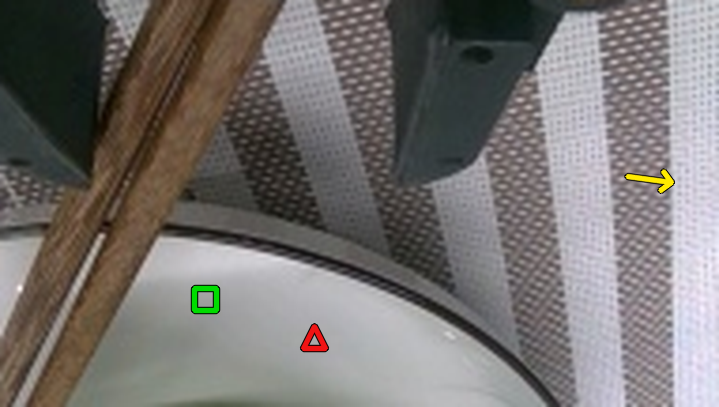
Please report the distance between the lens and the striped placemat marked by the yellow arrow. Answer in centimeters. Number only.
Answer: 16
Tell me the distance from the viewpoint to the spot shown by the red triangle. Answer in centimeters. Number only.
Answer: 18
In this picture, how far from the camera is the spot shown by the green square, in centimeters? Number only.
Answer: 17
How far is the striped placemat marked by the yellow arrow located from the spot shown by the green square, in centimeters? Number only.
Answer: 10
